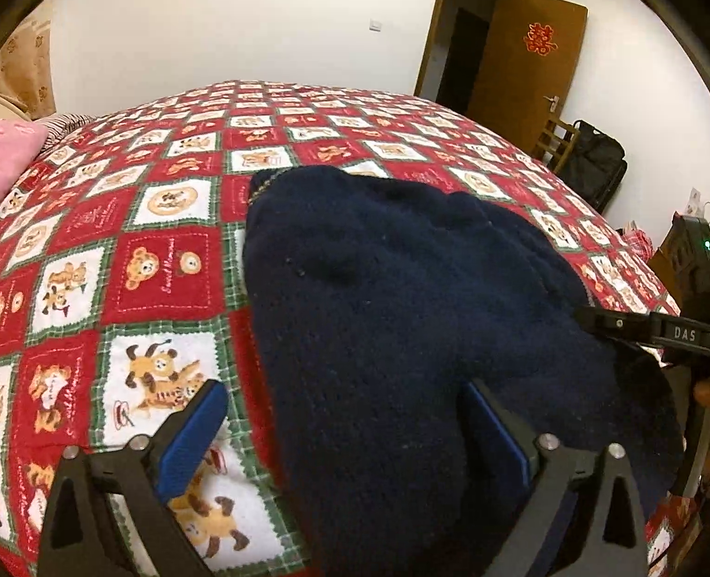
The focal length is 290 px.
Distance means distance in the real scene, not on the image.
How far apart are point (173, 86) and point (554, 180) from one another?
174.3 cm

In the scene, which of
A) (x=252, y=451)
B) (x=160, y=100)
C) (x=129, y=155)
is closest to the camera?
(x=252, y=451)

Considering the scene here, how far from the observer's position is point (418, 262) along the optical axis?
14.2cm

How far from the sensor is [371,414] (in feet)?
0.298

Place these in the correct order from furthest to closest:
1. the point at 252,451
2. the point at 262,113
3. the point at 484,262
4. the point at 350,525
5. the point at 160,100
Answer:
1. the point at 160,100
2. the point at 262,113
3. the point at 484,262
4. the point at 252,451
5. the point at 350,525

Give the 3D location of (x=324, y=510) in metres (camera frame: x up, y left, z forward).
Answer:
(-0.074, 0.009, 0.072)

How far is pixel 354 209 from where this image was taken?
160 millimetres

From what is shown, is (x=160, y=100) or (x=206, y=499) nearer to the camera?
(x=206, y=499)

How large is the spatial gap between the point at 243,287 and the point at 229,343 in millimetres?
43

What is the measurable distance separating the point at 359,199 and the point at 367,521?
16.5 cm

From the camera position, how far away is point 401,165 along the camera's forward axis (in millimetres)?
335

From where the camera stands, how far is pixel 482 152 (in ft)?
1.682

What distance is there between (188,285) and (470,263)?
0.175 metres

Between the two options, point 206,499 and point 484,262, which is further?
point 484,262

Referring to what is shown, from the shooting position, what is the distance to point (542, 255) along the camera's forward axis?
0.582ft

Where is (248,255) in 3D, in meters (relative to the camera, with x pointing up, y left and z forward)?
(0.019, 0.058, 0.146)

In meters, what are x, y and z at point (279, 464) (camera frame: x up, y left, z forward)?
(-0.078, 0.033, 0.105)

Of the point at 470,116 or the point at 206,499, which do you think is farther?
the point at 470,116

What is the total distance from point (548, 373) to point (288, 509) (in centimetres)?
13.9

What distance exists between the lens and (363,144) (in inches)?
14.77

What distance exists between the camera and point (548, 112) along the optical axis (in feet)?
4.697

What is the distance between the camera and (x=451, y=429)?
0.093m

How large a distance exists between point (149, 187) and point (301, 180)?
0.646 feet
